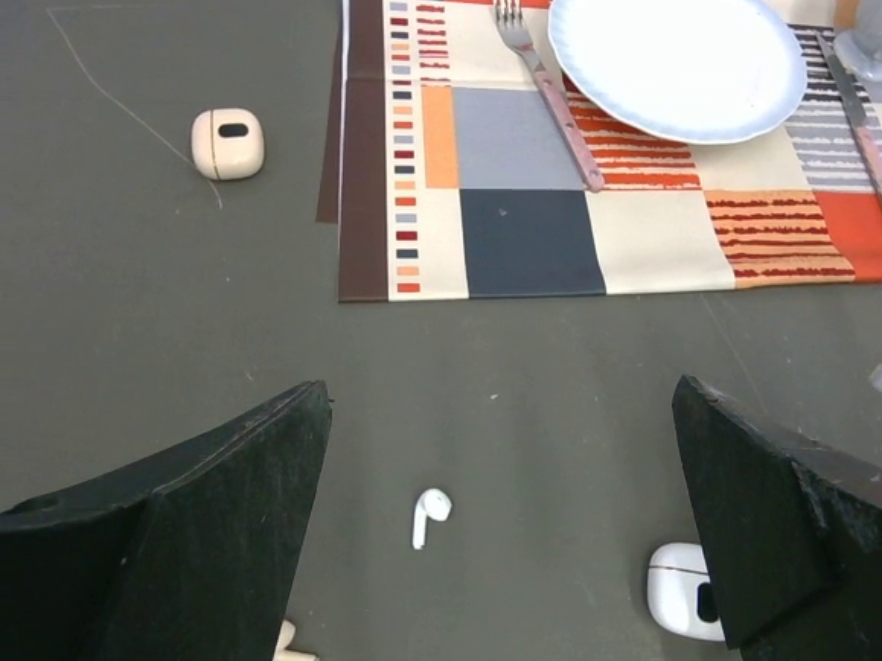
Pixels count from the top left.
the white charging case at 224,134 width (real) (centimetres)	4.5
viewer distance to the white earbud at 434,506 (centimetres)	32.0
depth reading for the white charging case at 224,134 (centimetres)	39.4
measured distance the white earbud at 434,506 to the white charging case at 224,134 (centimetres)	27.8
